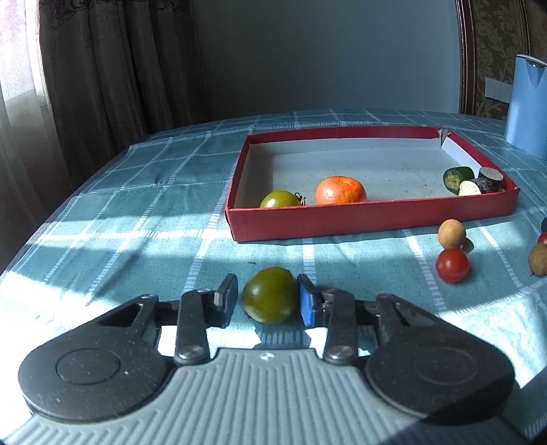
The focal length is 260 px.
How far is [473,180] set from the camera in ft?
0.616

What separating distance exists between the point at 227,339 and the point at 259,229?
0.091 meters

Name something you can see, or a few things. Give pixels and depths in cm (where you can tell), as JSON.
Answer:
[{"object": "red cherry tomato", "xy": [452, 264], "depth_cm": 13.8}, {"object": "red fruit", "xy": [543, 238]}, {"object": "brown longan", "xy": [451, 233], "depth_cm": 16.1}, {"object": "red tray", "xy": [359, 219], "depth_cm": 19.2}, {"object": "green tomato", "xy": [270, 295], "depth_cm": 12.6}]

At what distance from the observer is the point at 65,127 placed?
56.7cm

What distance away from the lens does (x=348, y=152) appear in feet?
1.087

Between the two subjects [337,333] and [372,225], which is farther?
[372,225]

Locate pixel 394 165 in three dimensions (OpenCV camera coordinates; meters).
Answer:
(0.164, -0.067, 0.295)

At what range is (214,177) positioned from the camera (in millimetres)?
324

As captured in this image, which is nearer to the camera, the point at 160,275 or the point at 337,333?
the point at 337,333

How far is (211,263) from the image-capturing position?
0.196 metres

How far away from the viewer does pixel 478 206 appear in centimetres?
17.7

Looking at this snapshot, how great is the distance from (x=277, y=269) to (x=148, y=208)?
8.16 inches

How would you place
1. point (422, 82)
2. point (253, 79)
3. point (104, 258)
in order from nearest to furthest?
point (104, 258) < point (422, 82) < point (253, 79)

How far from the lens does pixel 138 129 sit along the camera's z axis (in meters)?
0.790

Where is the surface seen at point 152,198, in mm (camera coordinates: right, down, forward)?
(-144, -23, 298)

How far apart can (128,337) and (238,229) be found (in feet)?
0.476

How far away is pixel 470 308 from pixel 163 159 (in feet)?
1.525

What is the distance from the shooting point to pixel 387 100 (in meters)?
0.964
